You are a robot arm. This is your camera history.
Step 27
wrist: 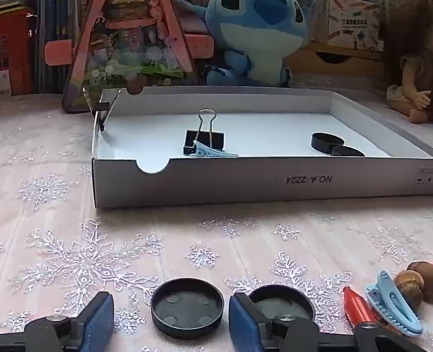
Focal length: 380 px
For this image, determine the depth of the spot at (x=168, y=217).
0.235 m
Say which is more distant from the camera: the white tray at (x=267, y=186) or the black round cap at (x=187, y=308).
The white tray
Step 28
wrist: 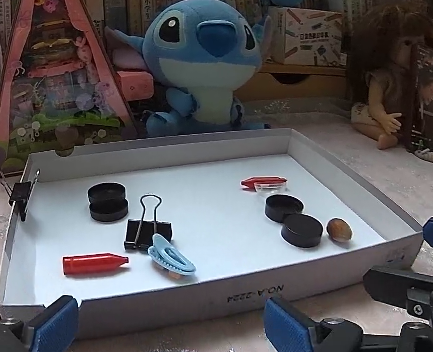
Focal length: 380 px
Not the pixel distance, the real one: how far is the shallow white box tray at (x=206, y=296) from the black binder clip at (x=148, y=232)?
0.087 m
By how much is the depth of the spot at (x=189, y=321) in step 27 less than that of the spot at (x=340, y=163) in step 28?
0.209 m
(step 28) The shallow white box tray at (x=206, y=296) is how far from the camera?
0.200 m
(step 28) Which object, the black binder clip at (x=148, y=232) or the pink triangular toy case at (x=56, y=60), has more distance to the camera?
The pink triangular toy case
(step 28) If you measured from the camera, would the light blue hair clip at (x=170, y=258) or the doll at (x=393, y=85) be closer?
The light blue hair clip
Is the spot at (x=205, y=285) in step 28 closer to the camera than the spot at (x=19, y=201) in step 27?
Yes
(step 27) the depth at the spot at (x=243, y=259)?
0.204 m
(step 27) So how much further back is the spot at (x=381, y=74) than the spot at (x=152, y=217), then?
0.420 m
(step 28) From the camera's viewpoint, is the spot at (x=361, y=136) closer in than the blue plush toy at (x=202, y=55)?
No
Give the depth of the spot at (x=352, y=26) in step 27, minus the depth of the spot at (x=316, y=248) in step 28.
0.336 m
